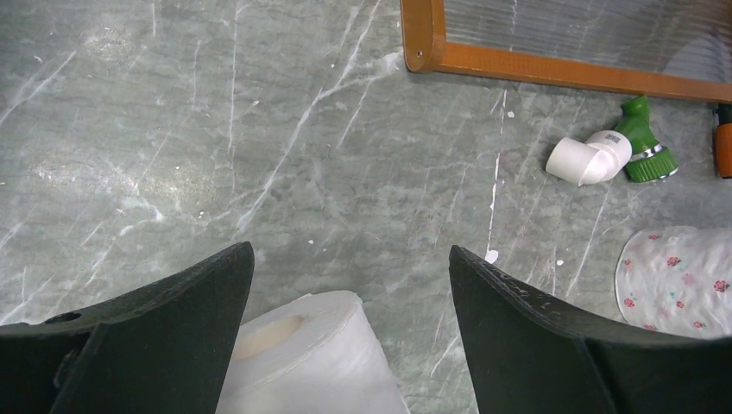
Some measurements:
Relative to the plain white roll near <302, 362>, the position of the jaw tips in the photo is higher.
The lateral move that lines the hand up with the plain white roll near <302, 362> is 1.9 centimetres left.
